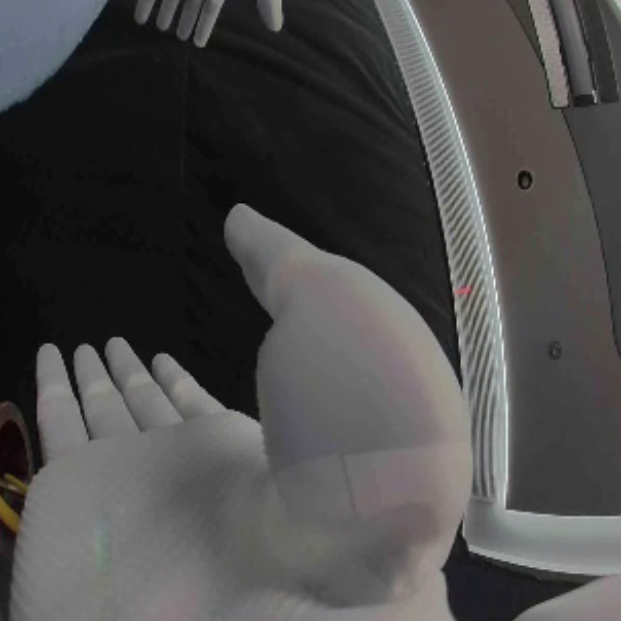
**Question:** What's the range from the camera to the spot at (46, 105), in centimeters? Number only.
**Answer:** 38.2

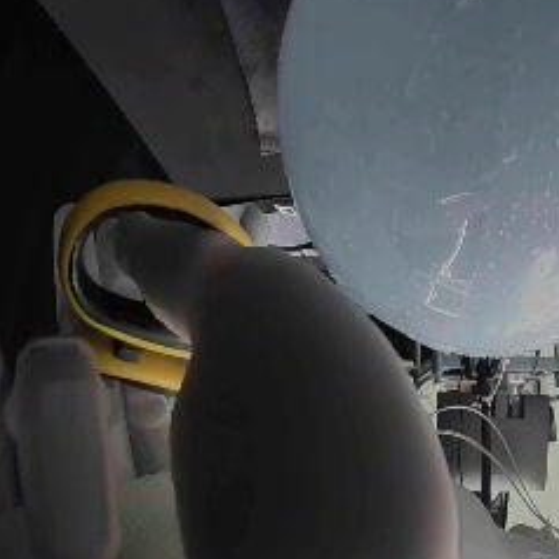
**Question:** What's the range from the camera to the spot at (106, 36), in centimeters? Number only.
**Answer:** 18.9

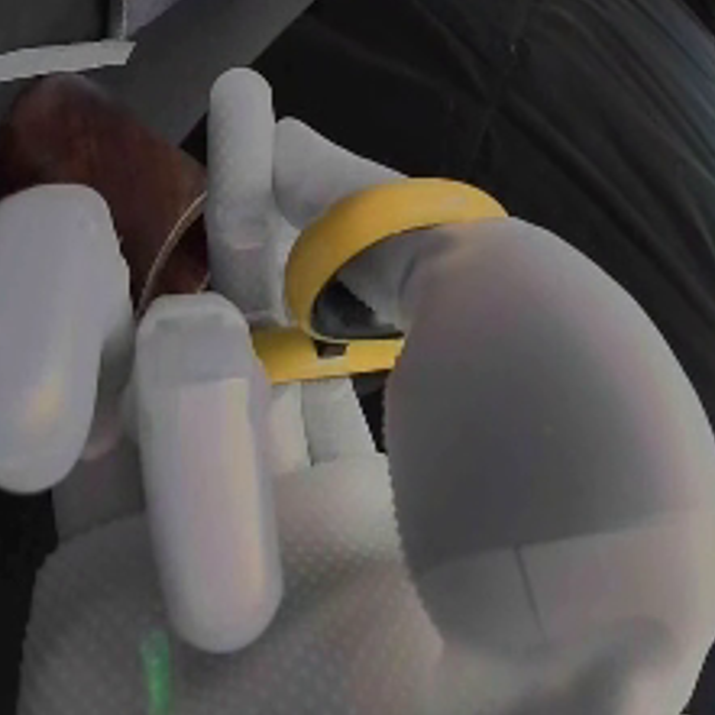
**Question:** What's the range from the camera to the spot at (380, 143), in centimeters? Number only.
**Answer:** 80.9

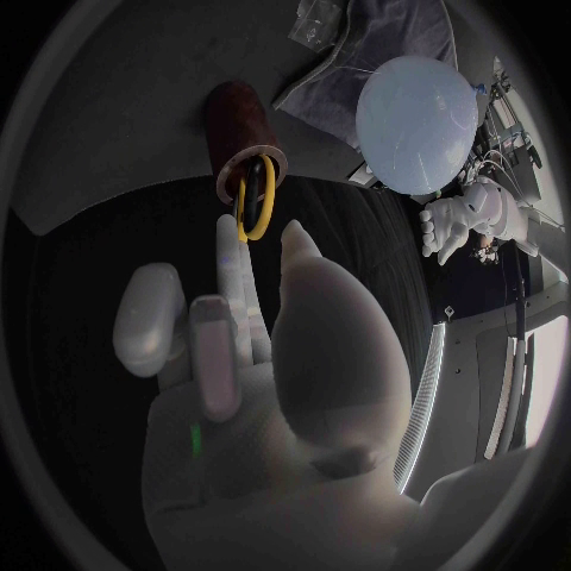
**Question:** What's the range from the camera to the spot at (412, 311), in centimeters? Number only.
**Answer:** 143.8

